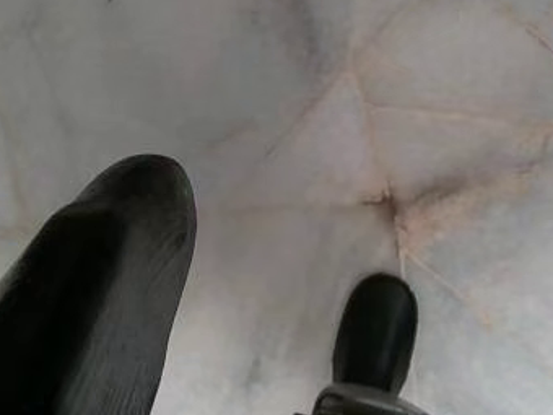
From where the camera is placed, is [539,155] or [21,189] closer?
[539,155]

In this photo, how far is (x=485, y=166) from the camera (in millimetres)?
634

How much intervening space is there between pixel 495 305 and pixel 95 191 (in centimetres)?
59.5

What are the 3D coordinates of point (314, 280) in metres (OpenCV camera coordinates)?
(0.038, 0.072, 0.665)

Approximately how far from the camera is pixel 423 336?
64.6 centimetres

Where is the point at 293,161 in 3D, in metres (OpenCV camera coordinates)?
(0.017, -0.047, 0.668)

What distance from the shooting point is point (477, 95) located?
63.4 centimetres

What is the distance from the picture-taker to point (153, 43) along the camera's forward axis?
69.4 cm

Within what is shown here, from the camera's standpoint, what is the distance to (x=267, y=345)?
67.4 cm

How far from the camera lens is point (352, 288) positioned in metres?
0.658

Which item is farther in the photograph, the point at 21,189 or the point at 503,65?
the point at 21,189

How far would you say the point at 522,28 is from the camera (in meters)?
0.626

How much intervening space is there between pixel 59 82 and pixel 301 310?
358mm

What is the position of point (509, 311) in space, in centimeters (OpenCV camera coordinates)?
(22.4, 9.9, 63.1)

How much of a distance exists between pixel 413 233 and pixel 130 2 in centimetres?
38.8

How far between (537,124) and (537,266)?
0.137 metres

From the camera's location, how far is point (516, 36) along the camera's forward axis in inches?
24.68

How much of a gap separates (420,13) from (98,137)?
36.3 centimetres

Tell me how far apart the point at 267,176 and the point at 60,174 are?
227mm

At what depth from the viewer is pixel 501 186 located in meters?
0.631
